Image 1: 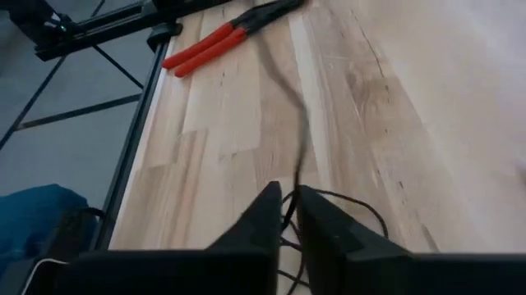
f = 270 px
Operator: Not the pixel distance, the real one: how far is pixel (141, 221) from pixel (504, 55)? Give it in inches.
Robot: 13.5
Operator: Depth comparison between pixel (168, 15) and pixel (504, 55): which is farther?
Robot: pixel (168, 15)
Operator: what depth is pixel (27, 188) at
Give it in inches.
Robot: 58.6
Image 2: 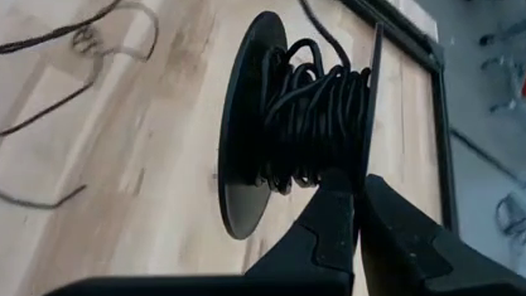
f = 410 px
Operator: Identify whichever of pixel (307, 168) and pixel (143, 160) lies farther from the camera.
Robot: pixel (143, 160)
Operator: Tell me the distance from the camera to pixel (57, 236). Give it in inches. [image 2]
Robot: 13.0
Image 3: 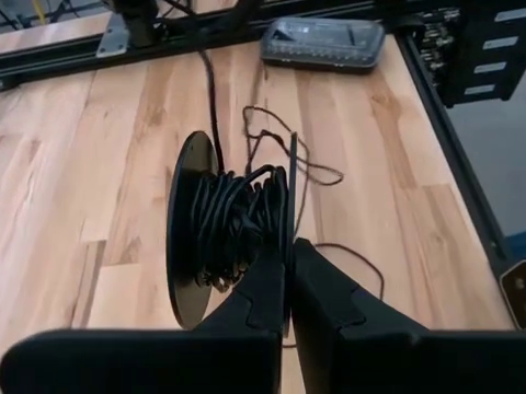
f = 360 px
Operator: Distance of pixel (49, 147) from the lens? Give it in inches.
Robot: 18.8
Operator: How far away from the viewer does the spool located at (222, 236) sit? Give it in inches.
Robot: 4.8
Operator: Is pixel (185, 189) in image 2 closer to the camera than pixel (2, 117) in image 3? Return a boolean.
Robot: True
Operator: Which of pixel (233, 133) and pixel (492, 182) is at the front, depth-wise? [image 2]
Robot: pixel (233, 133)
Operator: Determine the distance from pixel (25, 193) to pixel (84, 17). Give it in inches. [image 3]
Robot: 16.1
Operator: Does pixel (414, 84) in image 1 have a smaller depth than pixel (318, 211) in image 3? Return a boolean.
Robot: True
